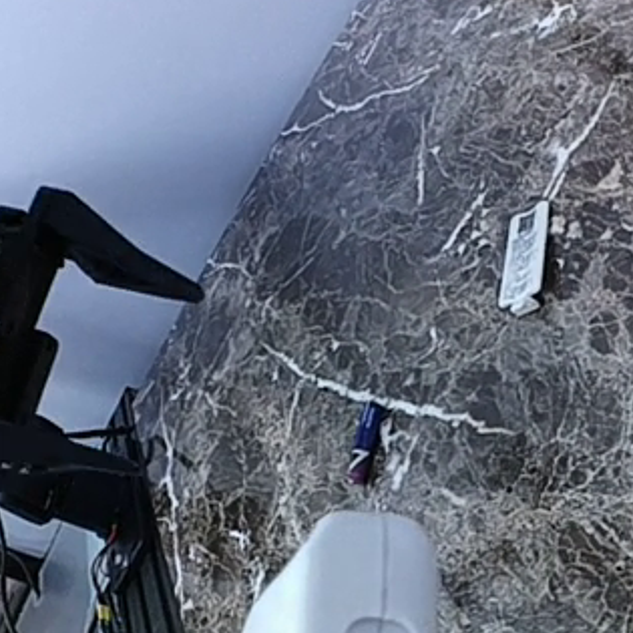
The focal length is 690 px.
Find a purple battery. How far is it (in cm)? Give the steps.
Pixel: (374, 414)
Endpoints: (356, 482), (376, 404)
Size in the image = sqrt((376 - 356)^2 + (482 - 404)^2) = 81 px
Physical size ≈ 4.2 cm
Distance = focal length * physical size / size in the image = 690 * 4.2 / 81 = 35.8 cm
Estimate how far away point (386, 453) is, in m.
0.34
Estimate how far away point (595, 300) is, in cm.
26.0
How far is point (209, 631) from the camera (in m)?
0.41
